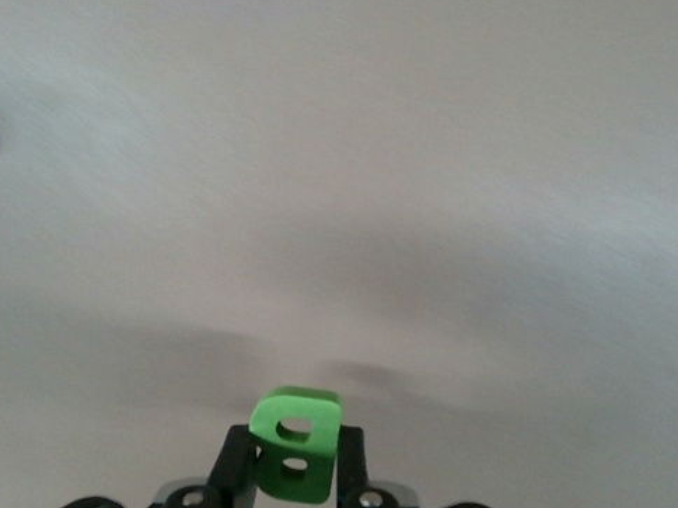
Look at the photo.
Report the depth value at the green letter at (296, 442). Round it.
Answer:
Approximately 14cm.
Report the depth value at the spot at pixel (551, 445). Round it.
Answer:
Approximately 21cm.
Report the depth value at the spot at pixel (283, 206). Round it.
Answer:
Approximately 20cm.
